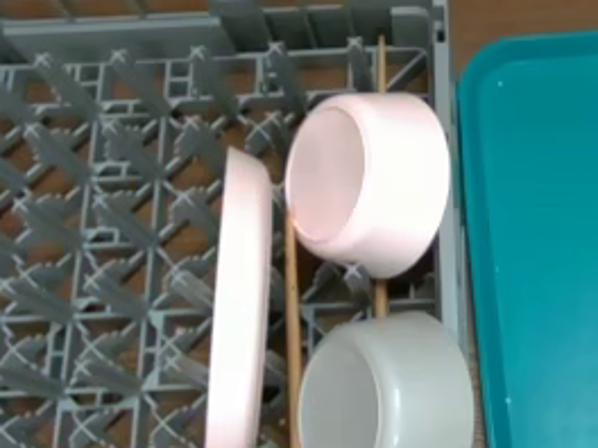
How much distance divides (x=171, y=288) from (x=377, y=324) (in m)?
0.179

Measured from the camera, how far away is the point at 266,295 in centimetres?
34.2

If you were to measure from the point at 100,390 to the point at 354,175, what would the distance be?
23.1 cm

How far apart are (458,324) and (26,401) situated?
301 mm

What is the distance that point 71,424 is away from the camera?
51.3 cm

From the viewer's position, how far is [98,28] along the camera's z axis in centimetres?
58.7

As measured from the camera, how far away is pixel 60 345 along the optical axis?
1.771ft

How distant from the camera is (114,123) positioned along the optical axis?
540 mm

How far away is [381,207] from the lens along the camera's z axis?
1.368 feet

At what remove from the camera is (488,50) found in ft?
1.843

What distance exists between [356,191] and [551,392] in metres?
0.195

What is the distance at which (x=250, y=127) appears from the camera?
583mm

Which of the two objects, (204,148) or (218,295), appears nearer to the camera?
(218,295)

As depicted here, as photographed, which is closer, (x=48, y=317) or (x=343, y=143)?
(x=343, y=143)

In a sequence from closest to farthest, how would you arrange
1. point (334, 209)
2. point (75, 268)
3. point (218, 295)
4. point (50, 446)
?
point (218, 295) < point (334, 209) < point (50, 446) < point (75, 268)

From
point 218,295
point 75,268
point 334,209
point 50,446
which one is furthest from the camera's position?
point 75,268

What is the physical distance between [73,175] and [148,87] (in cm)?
8.3

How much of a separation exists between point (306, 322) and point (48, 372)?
0.173 meters

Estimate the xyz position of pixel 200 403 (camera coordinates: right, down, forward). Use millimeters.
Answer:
(-62, 118, 499)

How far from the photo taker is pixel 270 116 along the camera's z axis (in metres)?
0.551

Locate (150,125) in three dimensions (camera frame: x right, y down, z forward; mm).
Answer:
(-106, -73, 597)

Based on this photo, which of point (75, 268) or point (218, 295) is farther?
point (75, 268)

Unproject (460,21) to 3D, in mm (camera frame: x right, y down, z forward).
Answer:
(132, -165, 598)
